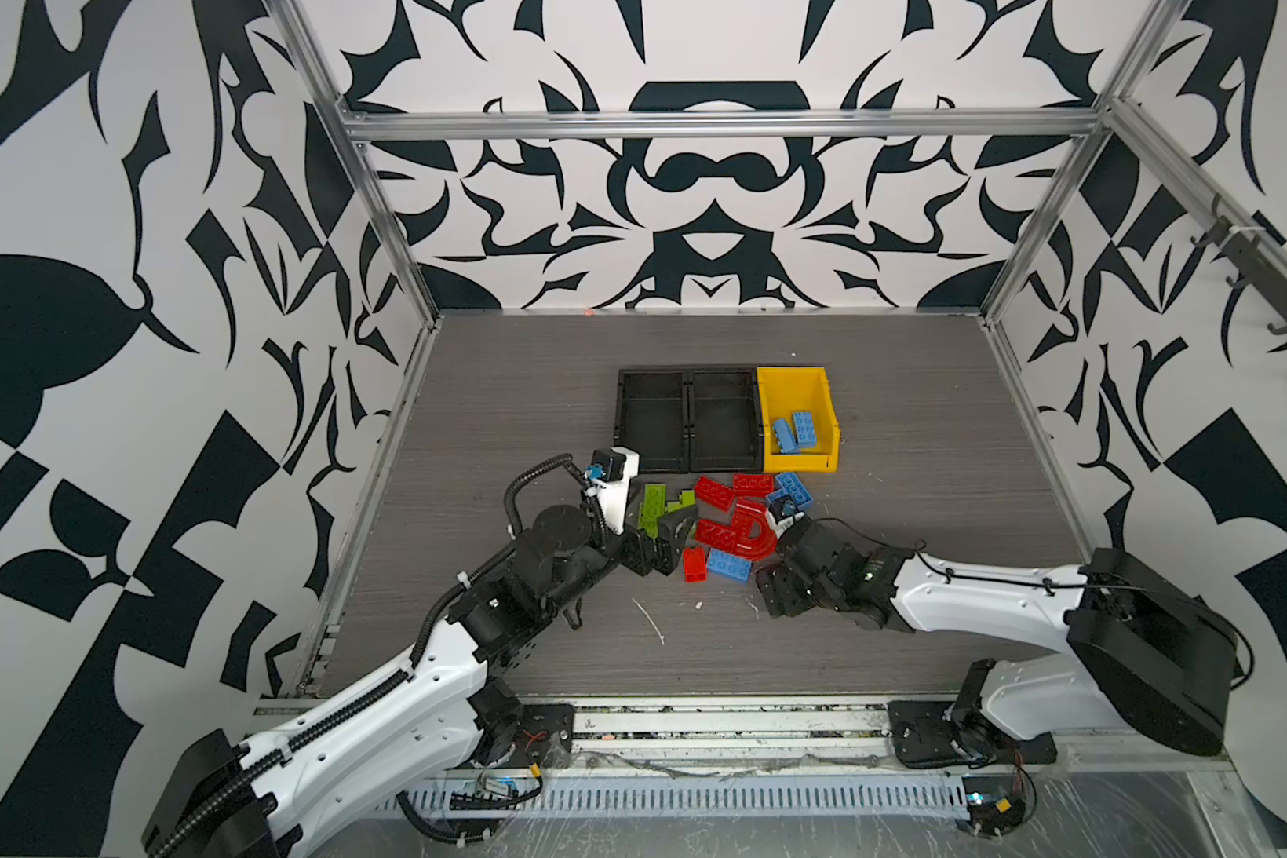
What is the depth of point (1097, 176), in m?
1.005
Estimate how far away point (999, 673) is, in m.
0.653
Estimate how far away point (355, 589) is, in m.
0.878
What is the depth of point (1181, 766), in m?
0.739
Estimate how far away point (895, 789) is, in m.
0.724
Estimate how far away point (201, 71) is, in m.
0.703
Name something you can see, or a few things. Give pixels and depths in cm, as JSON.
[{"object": "red lego brick", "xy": [708, 491], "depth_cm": 95.7}]
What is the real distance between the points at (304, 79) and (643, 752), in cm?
105.2
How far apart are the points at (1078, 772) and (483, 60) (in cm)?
125.3
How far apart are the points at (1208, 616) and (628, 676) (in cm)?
63.4
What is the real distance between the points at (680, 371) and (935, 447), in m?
0.465
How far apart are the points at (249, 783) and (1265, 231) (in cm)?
112.2
